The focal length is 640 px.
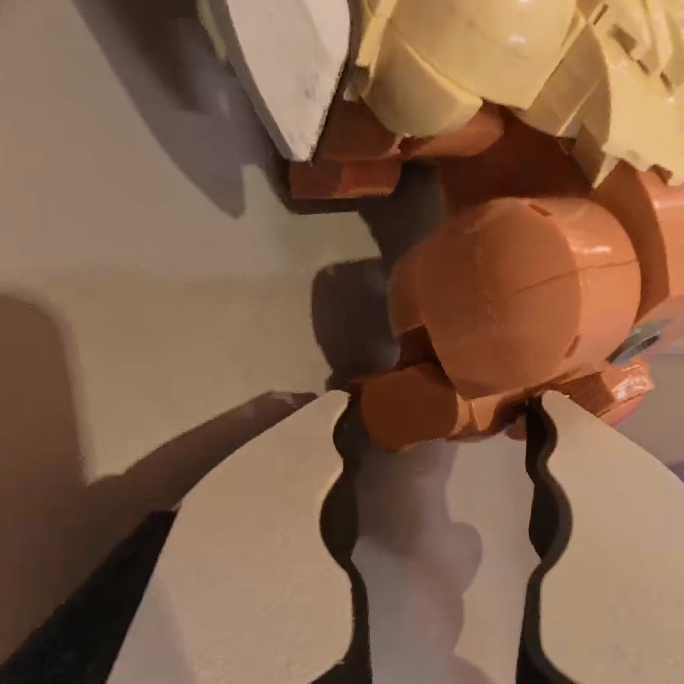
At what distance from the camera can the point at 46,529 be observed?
5.48 inches

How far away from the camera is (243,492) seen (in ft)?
0.321

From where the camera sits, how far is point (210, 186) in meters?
0.167

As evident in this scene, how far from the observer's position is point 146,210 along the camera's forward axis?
0.161 m

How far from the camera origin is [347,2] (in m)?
0.111

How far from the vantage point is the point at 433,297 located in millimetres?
118

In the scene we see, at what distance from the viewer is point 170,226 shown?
0.533 feet

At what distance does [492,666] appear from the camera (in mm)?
160
